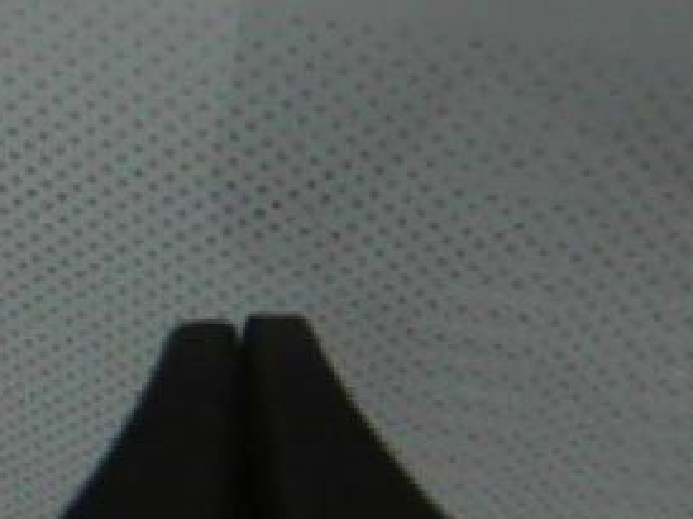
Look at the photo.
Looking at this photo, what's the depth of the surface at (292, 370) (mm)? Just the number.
107
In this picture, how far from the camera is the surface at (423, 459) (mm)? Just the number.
195
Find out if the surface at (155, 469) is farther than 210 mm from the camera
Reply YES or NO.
NO
